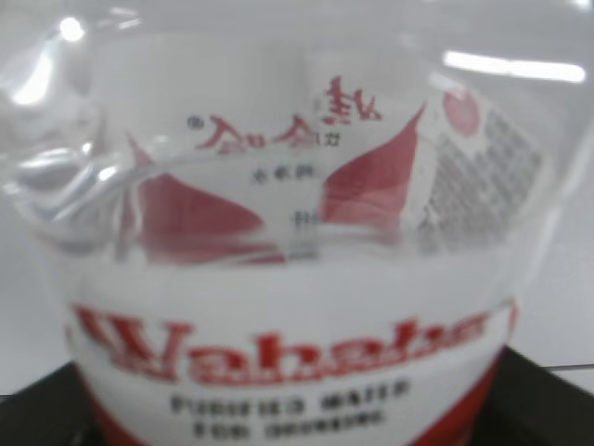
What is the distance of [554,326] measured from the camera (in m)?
0.279

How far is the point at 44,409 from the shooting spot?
0.210 feet

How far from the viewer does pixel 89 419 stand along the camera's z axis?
0.200ft

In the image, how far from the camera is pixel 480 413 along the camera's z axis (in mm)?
65

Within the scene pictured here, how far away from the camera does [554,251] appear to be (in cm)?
28.4

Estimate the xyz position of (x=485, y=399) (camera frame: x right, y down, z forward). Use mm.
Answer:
(27, 28, 66)

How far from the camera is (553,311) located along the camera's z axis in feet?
0.917

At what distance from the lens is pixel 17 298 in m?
0.300

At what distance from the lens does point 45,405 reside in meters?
0.065

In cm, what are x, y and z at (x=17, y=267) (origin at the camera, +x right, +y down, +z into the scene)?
(-18.3, 4.0, 29.8)

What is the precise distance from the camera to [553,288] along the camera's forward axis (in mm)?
280

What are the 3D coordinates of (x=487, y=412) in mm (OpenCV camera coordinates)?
(26, 29, 64)
